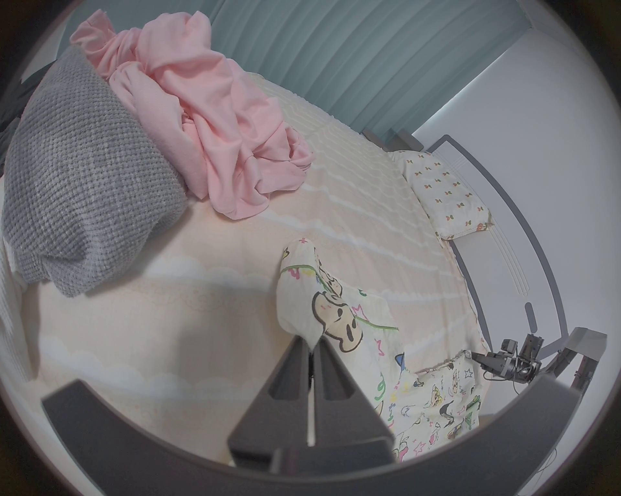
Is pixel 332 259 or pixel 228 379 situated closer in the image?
pixel 228 379

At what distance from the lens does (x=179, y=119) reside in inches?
2.82

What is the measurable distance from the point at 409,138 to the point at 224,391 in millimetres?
1686

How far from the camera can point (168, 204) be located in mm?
77

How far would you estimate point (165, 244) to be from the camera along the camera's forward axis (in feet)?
0.323

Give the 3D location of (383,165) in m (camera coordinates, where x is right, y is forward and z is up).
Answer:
(0.339, 0.684, 0.379)

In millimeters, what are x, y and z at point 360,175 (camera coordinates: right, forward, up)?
(134, 408, 190)

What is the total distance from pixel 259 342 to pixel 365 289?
13.5 centimetres

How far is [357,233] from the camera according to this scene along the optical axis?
24.5cm

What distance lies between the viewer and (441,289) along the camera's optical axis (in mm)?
359

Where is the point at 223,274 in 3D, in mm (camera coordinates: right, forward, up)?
(-63, 115, -20)

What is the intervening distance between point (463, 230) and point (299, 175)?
2.916 feet

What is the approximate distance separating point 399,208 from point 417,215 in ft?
0.504

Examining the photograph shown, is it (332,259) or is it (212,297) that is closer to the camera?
(212,297)

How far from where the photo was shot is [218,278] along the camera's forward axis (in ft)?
0.366

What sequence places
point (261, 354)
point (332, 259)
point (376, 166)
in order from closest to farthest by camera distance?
point (261, 354) < point (332, 259) < point (376, 166)

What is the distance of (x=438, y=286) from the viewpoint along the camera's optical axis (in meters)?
0.354

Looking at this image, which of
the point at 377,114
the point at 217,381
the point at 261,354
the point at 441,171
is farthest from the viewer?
the point at 377,114

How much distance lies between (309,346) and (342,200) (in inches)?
9.51

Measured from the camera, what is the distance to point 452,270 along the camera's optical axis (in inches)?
20.83

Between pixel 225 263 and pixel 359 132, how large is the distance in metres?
1.575

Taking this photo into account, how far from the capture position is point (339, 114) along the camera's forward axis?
1041mm
